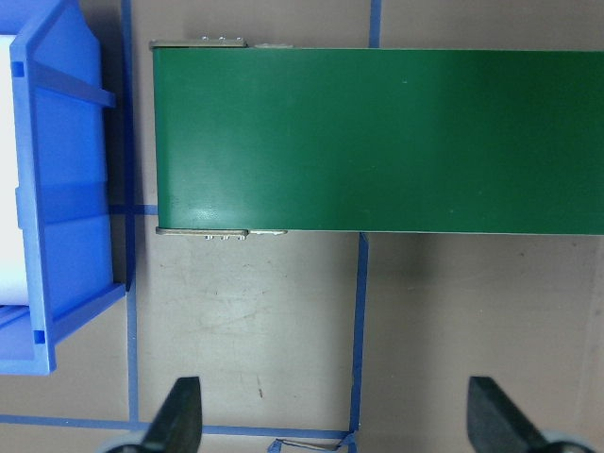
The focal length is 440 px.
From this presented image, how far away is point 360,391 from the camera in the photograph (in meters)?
0.47

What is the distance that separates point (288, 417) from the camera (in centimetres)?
47.2

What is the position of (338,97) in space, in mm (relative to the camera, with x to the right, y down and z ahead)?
(28, -108, 361)

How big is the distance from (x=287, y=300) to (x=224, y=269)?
7.3cm

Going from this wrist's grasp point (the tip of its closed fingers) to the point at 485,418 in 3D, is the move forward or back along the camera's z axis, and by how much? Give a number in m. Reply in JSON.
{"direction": "back", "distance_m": 0.029}

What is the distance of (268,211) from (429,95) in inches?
6.48

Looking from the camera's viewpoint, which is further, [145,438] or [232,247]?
[232,247]

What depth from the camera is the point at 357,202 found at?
0.37 m

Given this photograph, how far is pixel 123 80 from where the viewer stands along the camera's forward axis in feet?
1.41

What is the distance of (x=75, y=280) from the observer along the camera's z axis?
375 millimetres

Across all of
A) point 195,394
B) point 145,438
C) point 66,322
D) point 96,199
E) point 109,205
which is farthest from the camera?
point 109,205

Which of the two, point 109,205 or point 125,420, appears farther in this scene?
point 125,420

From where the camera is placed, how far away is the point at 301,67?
14.10 inches

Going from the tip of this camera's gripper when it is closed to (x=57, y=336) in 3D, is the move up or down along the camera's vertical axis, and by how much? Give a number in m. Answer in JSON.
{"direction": "down", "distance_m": 0.025}

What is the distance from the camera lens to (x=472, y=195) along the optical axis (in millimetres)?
369

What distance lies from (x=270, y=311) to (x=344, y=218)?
146 millimetres

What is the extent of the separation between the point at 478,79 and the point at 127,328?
41.3 centimetres

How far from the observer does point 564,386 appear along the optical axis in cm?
46.1

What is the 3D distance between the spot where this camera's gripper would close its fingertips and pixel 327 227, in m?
0.22

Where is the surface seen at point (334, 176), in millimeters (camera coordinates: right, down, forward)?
(25, -44, 369)

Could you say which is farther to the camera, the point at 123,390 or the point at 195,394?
the point at 123,390

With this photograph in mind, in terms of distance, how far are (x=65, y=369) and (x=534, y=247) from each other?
1.666 feet

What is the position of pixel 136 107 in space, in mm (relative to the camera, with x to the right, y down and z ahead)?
(-166, -120, 432)

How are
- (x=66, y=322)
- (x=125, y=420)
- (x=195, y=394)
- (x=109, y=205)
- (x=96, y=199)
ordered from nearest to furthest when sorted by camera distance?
(x=195, y=394), (x=66, y=322), (x=96, y=199), (x=109, y=205), (x=125, y=420)

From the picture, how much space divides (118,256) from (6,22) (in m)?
0.24

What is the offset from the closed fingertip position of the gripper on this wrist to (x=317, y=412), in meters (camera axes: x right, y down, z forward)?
(0.002, 0.141, 0.310)

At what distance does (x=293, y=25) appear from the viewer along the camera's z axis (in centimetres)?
42.0
